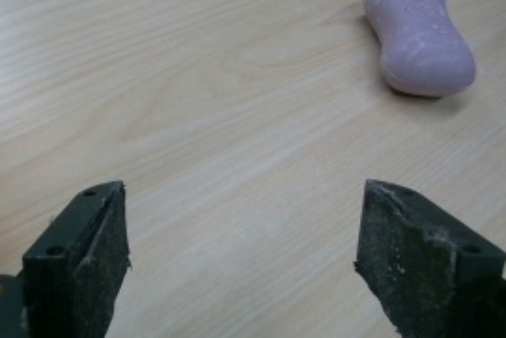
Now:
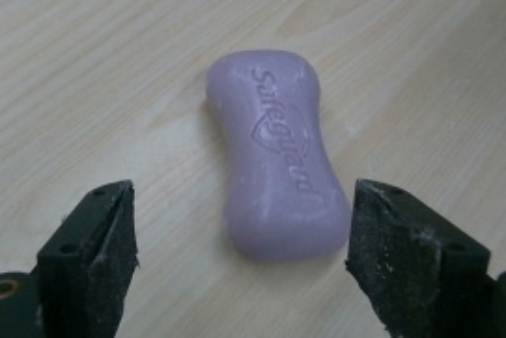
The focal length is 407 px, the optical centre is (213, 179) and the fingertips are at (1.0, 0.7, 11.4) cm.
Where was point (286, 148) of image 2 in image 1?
[429, 17]
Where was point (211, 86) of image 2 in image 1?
out of view
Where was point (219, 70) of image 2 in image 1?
out of view
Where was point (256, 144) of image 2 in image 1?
[407, 14]
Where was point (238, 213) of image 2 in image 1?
[394, 51]
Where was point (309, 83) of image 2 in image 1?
out of view
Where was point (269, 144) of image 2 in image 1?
[416, 14]
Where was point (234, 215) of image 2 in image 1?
[388, 57]
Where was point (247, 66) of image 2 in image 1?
out of view
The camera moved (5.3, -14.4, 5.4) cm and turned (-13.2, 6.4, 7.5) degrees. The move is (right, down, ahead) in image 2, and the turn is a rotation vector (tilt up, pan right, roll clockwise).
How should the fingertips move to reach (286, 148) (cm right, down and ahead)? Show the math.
Same point in image 1: (429, 17)
Lens distortion: small
With the camera's turn undone = (429, 17) rotated by (13.2, -6.4, -7.5) degrees = (368, -120)
Parallax in y = -120 - 148 = -268 px
Pixels from centre = -120 - 179 = -299 px
Depth = (focal length * move down - pixels from centre * move ahead) / parallax = (407 * (-14.4) - (-299) * 5.4) / (-268) = (-5860.8 - (-1614.6)) / (-268) = -4246.2 / (-268) = 15.8 cm
Right of the camera = (x - centre x) * depth / focal length = (286 - 213) * 15.8 / 407 = 2.8 cm
Down from the camera = (y - centre y) * depth / focal length = (148 - 179) * 15.8 / 407 = -1.2 cm
Offset = (right, down, depth) - fingertips = (2.8, -1.2, 15.8) - (1.0, 0.7, 11.4) = (1.8, -1.9, 4.4) cm
Between the fingers? no
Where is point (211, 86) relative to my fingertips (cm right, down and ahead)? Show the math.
Same point in image 1: out of view, so can't triangulate
Estimated depth ≈ 17.6 cm
Right of the camera = (x - centre x) * depth / focal length = (211 - 213) * 17.6 / 407 = -0.1 cm
Down from the camera = (y - centre y) * depth / focal length = (86 - 179) * 17.6 / 407 = -4.0 cm
Offset = (right, down, depth) - fingertips = (-0.1, -4.0, 17.6) - (1.0, 0.7, 11.4) = (-1.1, -4.7, 6.2) cm
Between the fingers? no
